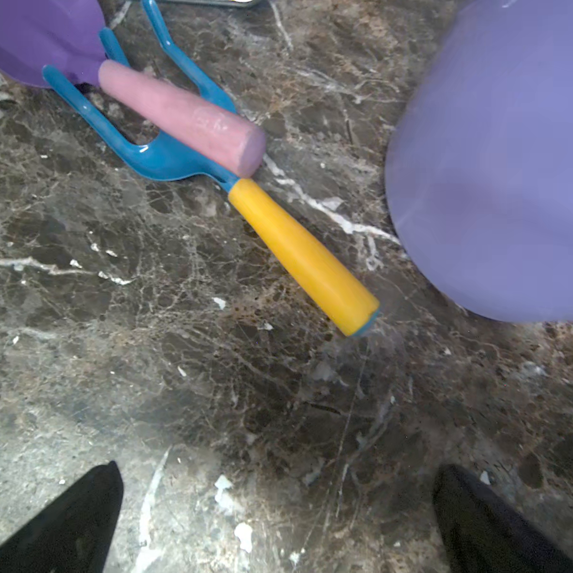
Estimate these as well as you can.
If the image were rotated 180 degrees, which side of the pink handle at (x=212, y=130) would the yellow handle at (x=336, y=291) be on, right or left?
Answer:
Left
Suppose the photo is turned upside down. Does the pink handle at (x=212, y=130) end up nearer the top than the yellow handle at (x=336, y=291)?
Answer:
No
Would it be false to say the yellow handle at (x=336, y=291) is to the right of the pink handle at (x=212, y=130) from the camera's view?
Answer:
No
